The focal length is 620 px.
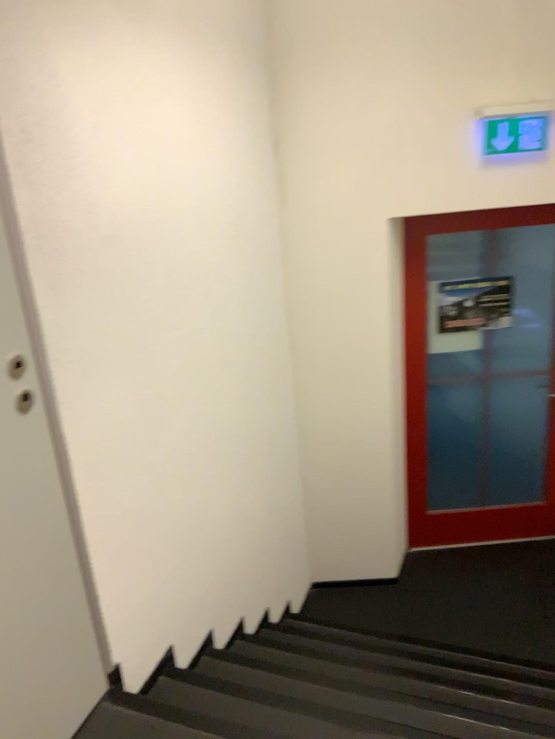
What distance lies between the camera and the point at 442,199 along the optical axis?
2924 mm

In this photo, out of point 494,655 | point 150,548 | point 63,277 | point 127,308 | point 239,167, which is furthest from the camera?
point 494,655

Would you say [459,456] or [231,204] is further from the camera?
[459,456]

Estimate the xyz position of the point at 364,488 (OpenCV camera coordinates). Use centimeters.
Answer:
(49, 70, 343)

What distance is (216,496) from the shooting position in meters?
2.32

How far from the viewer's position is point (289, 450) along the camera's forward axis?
306cm

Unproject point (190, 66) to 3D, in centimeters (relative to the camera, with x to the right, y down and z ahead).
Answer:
(-27, -95, 199)

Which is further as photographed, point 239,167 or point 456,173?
point 456,173

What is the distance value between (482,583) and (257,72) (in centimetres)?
296

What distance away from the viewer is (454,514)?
3.86m

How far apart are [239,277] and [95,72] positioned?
3.30ft

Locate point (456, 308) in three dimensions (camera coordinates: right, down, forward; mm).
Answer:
(997, -290, 3426)

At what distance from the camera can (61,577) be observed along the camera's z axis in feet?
5.04

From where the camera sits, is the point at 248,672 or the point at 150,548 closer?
the point at 150,548

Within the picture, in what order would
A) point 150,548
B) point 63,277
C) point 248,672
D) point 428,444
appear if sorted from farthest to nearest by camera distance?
1. point 428,444
2. point 248,672
3. point 150,548
4. point 63,277

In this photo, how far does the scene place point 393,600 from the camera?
3.48 meters

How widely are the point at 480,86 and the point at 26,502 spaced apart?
254 centimetres

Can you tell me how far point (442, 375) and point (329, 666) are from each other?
1.77m

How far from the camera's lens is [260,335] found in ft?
8.73

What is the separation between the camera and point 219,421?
7.60ft

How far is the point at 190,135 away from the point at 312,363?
1454 millimetres

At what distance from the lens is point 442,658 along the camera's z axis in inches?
107

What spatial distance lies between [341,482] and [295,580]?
1.89 ft
